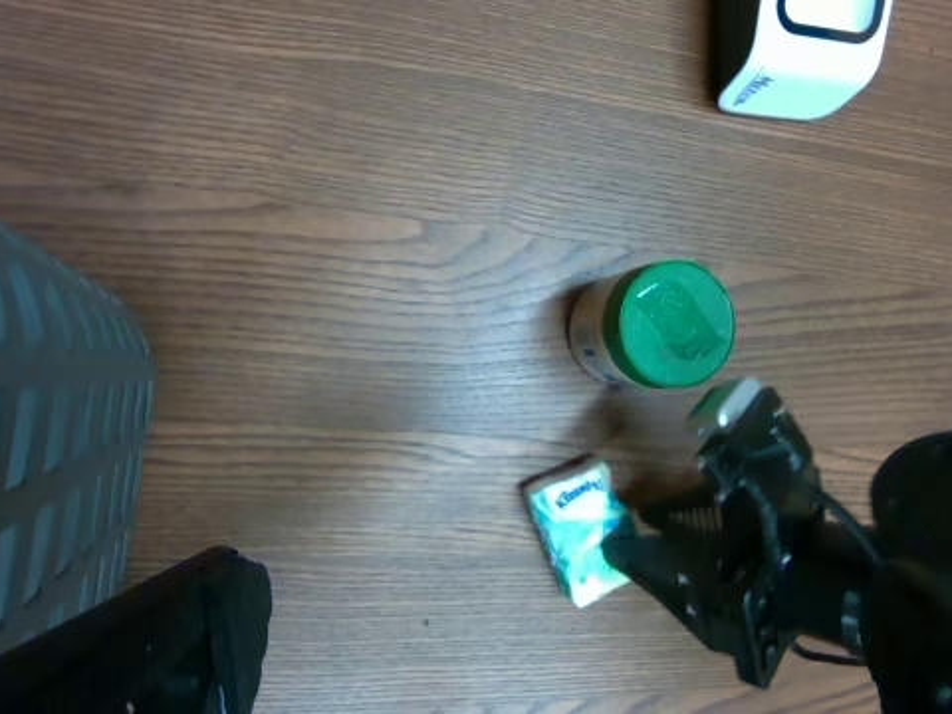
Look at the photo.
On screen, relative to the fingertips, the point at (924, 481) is higher.
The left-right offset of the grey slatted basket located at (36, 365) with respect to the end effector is 14.1 centimetres to the left.
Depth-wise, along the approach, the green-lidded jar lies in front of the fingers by 22.7 centimetres.
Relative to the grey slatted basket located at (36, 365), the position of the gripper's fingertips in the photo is lower.
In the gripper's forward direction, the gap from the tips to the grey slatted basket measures 8.4 centimetres.
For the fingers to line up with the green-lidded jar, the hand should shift 4.9 centimetres to the right.
